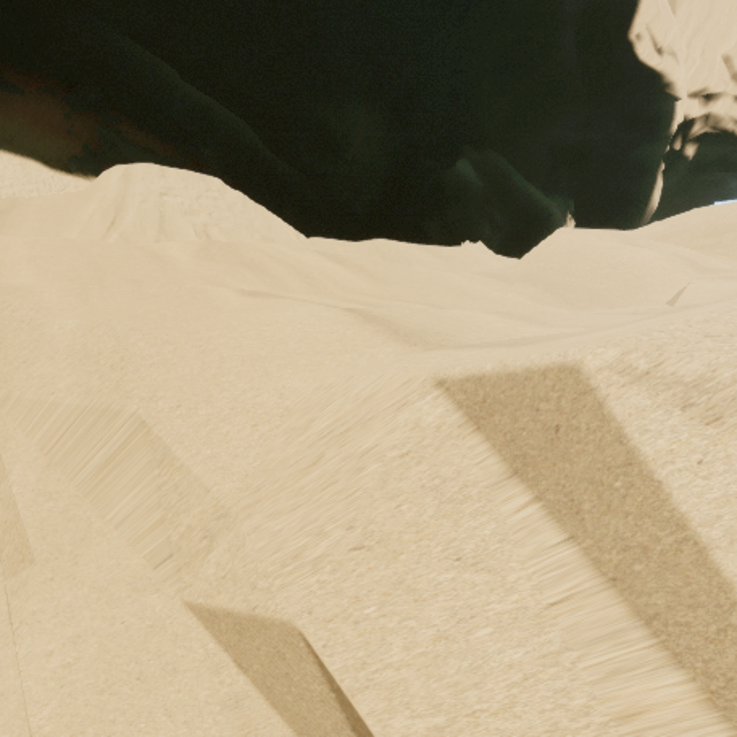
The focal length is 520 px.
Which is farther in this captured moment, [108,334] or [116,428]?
[108,334]

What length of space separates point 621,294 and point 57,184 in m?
27.4

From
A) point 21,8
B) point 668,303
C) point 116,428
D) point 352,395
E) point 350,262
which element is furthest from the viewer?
point 21,8

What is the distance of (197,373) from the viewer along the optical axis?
2.20m

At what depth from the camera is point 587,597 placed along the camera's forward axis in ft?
3.66

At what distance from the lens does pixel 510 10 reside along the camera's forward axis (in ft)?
101

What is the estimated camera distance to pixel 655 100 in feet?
132

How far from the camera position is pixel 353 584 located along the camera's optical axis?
1.40 meters

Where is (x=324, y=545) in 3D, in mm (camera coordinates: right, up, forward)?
(-127, -481, 1479)

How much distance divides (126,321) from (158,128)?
103 feet

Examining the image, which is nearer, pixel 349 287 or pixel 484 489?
pixel 484 489

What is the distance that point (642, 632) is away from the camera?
1.05m

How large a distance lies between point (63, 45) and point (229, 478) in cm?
3085

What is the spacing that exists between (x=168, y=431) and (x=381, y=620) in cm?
117

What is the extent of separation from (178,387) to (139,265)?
12.3ft

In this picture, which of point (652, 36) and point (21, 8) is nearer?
point (21, 8)

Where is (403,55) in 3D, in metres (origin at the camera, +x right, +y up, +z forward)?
(2.12, 19.06, 29.76)

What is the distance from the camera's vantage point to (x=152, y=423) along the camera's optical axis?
212 cm

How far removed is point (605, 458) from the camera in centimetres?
105

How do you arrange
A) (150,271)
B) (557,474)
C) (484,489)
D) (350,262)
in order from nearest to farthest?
(557,474) < (484,489) < (150,271) < (350,262)

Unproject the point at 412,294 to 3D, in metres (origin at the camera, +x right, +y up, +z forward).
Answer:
(0.42, 0.76, 5.10)

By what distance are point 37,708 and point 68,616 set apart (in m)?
0.31

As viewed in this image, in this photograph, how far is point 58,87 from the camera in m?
25.2
